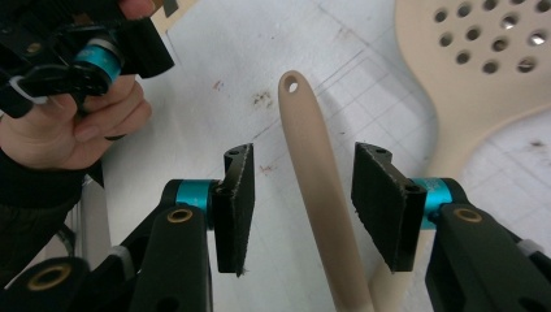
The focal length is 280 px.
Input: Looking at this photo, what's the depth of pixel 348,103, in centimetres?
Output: 17.5 centimetres
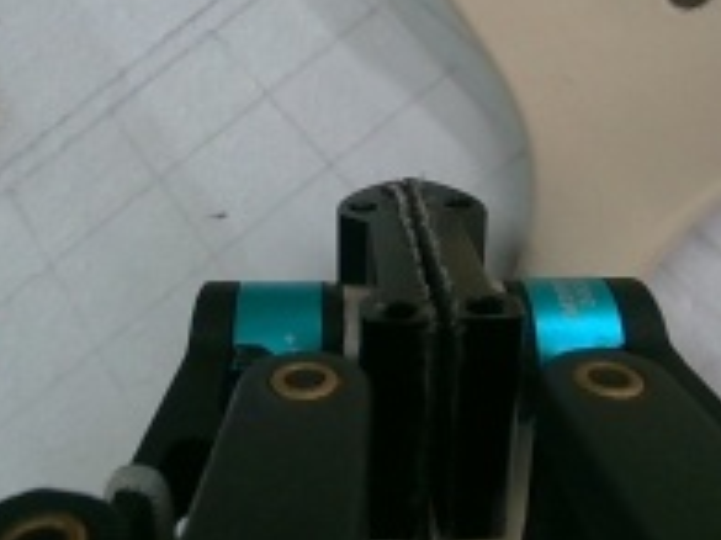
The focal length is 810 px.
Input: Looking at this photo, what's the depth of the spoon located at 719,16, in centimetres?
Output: 11.2 centimetres
